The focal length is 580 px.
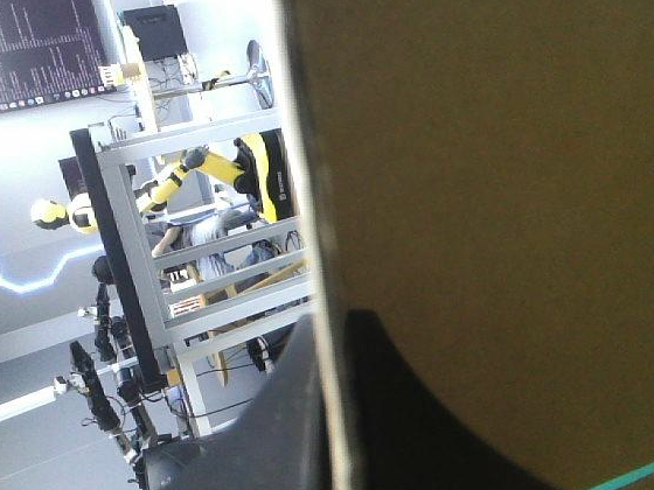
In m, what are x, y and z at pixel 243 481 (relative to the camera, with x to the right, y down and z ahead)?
(-0.009, 0.026, 0.066)

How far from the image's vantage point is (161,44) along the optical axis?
534.6cm

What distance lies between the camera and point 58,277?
5.405 m

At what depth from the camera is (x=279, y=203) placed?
361.7cm

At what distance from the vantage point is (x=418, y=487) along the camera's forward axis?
63 mm

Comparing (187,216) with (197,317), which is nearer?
(197,317)

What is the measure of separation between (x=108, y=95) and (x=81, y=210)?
259.9 centimetres

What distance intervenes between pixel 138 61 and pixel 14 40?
111.57 inches

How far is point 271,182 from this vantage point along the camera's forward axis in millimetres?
3580

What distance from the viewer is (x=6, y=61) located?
17.781 ft

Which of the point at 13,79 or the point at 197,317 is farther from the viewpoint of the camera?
the point at 13,79

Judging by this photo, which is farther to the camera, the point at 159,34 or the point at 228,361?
the point at 159,34

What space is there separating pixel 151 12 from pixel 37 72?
4.153 ft

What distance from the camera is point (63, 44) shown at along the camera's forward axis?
18.251 ft

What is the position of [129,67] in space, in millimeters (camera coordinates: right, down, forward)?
(-1177, -1063, 3403)

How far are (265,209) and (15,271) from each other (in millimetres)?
2960

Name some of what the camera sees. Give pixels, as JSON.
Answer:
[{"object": "cover", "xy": [631, 474]}]

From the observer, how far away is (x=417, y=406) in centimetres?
8.2
